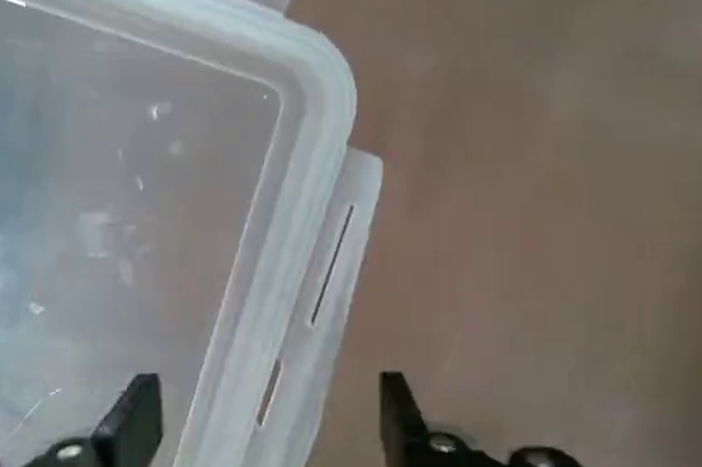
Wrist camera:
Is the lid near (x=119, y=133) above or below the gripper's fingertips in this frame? Above
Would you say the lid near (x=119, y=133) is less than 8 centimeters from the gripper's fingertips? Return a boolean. False
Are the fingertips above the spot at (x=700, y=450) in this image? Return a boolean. True
